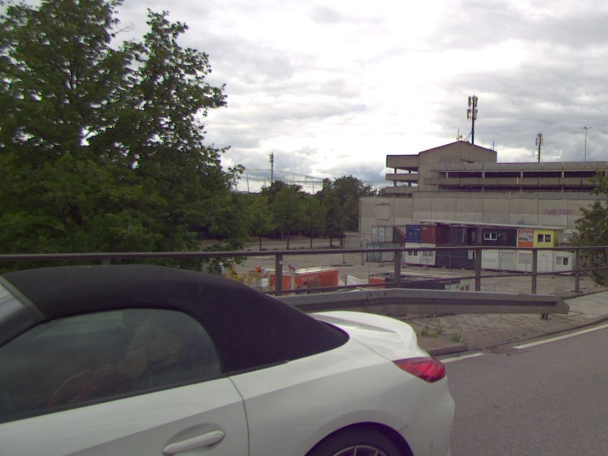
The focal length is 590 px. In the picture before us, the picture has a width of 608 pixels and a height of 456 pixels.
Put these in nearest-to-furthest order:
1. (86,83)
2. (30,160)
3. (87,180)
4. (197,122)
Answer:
(87,180), (86,83), (197,122), (30,160)

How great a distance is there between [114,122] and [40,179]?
2.35m

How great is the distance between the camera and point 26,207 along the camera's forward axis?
16535 mm

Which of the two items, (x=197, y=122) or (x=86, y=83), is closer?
(x=86, y=83)

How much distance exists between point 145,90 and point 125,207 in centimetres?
418

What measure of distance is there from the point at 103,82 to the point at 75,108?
2.79 metres

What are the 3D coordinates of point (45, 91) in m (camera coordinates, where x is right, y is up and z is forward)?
(-6.72, 3.48, 17.14)

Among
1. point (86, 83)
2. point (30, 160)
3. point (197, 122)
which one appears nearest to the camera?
point (86, 83)

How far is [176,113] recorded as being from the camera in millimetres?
18116

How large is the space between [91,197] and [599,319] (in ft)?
47.4

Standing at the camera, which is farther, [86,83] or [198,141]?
[198,141]

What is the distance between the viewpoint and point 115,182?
17.7 metres

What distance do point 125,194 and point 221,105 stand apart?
16.3ft

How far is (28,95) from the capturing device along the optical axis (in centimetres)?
1825

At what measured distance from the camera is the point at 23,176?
15936mm

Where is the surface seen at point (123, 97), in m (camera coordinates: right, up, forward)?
(-5.32, 3.82, 19.11)

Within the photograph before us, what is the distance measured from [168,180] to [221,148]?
6.49 feet

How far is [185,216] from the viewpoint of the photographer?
17.3 m

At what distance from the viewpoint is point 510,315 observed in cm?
940

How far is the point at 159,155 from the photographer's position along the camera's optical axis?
21306mm

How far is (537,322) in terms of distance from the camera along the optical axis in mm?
8953

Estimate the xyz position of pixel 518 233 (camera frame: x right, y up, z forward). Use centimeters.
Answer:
(2856, -72, 7578)

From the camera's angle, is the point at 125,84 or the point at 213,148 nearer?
the point at 125,84
